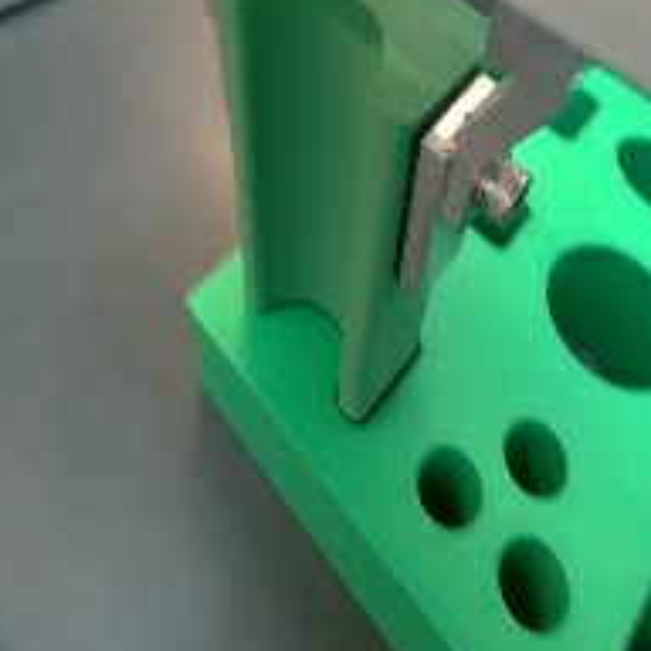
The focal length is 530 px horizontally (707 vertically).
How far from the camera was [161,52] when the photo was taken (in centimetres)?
34.4

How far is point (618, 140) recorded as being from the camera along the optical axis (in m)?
0.257

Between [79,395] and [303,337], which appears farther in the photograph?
[79,395]

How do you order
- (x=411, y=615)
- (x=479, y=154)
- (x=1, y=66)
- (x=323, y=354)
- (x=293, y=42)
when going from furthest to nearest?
1. (x=1, y=66)
2. (x=323, y=354)
3. (x=411, y=615)
4. (x=293, y=42)
5. (x=479, y=154)

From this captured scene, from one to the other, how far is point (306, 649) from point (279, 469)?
0.050 meters

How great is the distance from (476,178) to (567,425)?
0.351ft

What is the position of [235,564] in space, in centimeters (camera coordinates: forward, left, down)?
(21.0, 3.6, 7.0)

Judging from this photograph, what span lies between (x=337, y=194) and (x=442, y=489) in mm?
94

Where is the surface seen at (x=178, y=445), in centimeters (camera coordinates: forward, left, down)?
(22.9, 6.4, 3.9)

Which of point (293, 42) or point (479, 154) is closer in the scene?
point (479, 154)

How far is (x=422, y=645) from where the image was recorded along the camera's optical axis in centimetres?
17.5

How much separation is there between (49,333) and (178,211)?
8.1cm

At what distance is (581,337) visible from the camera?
10.23 inches

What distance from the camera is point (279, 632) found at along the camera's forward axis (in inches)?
7.92

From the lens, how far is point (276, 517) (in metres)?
0.219

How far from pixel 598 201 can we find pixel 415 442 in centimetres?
12.8

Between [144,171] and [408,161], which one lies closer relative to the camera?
[408,161]

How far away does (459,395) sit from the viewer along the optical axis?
192 mm

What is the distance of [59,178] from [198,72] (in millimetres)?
103

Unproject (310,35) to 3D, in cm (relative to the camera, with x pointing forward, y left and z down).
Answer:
(13.3, 0.4, -5.6)

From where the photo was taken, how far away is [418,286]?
0.440 feet

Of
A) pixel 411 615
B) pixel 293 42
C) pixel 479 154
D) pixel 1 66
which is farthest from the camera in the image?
pixel 1 66

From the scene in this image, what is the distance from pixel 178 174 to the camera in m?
0.297
